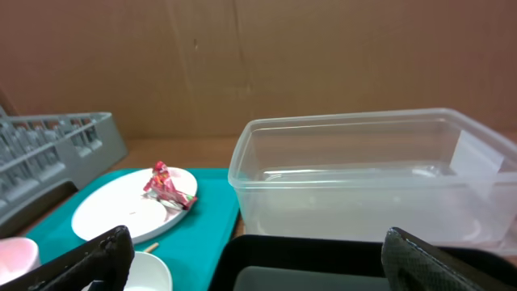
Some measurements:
Horizontally, the teal tray at (192, 242) is offset from the gripper to the left.
Along where the gripper points, the separation between its tips and the teal tray at (192, 242) is 0.19 m.
The gap between the jaw tips and the smooth white plate at (115, 206) is about 0.41 m.
